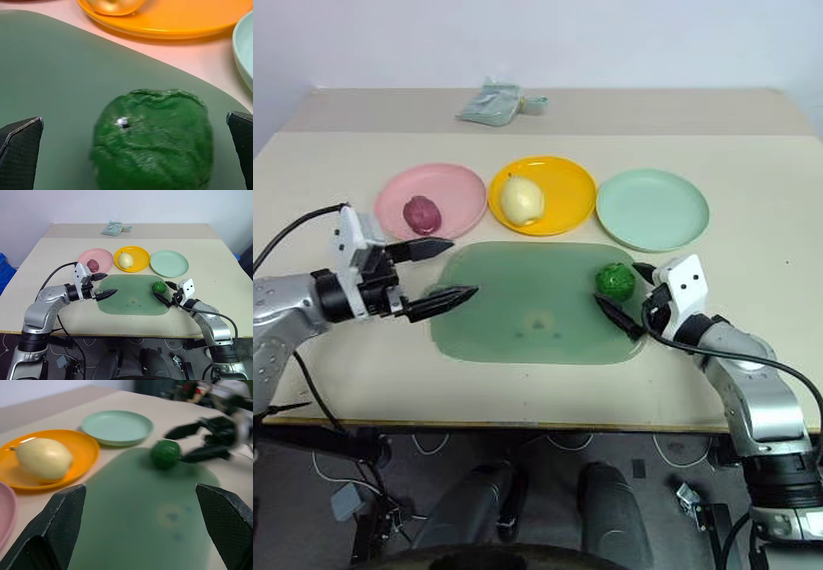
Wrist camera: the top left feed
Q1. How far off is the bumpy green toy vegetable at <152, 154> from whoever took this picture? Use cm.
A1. about 9.8cm

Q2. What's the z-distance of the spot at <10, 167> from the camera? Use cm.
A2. about 6.7cm

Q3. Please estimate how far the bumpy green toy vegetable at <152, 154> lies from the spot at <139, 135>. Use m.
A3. about 0.009m

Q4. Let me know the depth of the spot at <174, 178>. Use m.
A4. about 0.096m

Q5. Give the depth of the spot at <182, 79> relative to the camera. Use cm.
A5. about 20.4cm

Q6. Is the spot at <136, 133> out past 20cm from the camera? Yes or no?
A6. no

